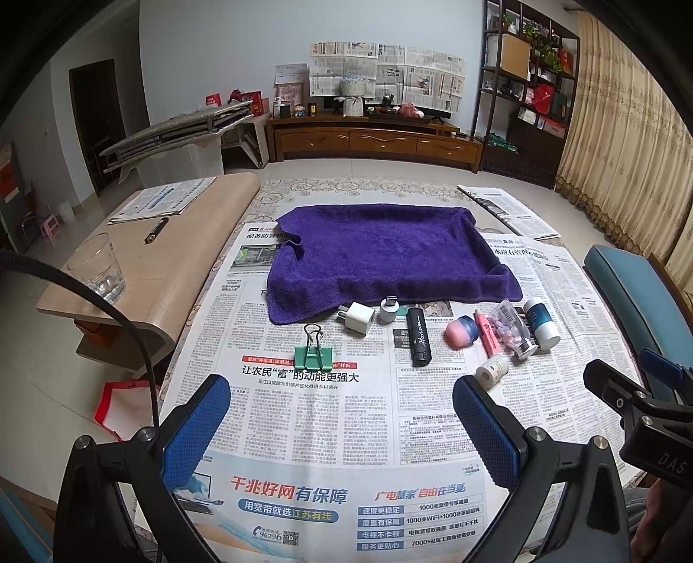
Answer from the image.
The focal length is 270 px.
What depth would a depth sensor at the camera report for the white charger plug at (358,318)? Measure in centimeters. Answer in a sentence.
The white charger plug at (358,318) appears at a camera distance of 30.9 cm.
how far away is the green binder clip at (313,352) from the camera in this shot
Measure in centimeters. Answer in a sentence.
The green binder clip at (313,352) lies at roughly 28.8 cm from the camera.
Can you tell how far the pink-blue capsule at (461,332) is from the camera? Measure in centimeters. Answer in a sentence.
The estimated depth of the pink-blue capsule at (461,332) from the camera is 30.2 cm.
Is the blue-white bottle at (542,324) further away from the camera than the pen at (156,231)? Yes or no?
No.
Say which is nearer to the lens: the wooden side table at (186,251) or the black Horizon case at (418,337). Answer in a sentence.
Between the wooden side table at (186,251) and the black Horizon case at (418,337), the one more in the foreground is the black Horizon case.
The small white jar at (492,368) vs the purple towel at (386,256), which is nearer the lens? Answer in a sentence.
Of the small white jar at (492,368) and the purple towel at (386,256), the camera is closer to the small white jar.
